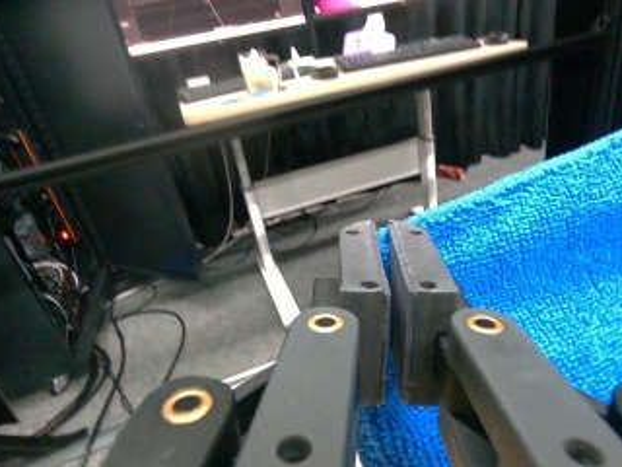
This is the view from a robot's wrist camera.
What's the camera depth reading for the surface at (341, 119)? 195 centimeters.
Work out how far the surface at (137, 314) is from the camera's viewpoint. 164 centimeters.
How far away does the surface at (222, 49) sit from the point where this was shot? 158 centimeters.
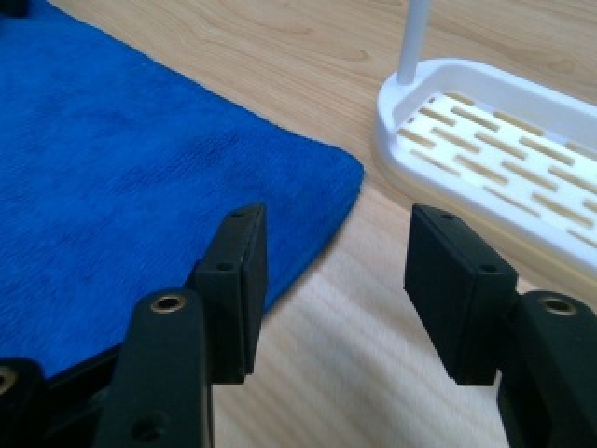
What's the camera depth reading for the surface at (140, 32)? 25 centimeters.
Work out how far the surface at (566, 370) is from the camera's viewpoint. 5 centimeters.
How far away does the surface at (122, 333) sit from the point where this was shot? 13 centimeters.
